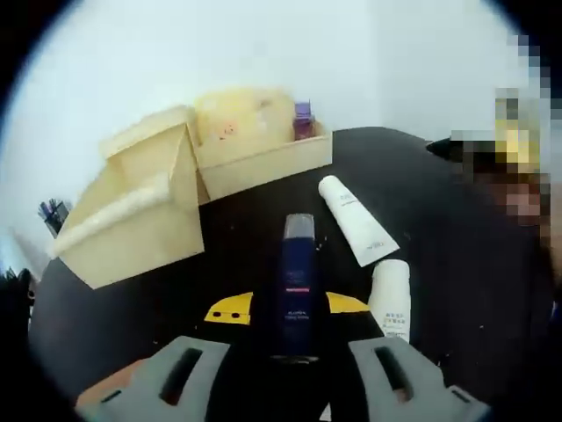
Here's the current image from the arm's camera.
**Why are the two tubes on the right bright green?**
They aren't green, they're white.

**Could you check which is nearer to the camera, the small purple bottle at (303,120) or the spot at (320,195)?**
the spot at (320,195)

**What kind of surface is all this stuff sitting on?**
It's on a dark, black-looking tabletop.

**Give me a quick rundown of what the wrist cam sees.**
A gripper with yellow and grey parts is at a dark navy bottle with a clear cap. Two white tubes lie to the right, and behind are cream-colored open boxes, one holding something pale yellow and a small purple bottle. Part of the right side is pixelated.

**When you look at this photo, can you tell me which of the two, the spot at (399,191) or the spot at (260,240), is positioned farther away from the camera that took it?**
the spot at (399,191)

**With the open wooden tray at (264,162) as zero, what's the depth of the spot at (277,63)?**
about 9.1 centimetres

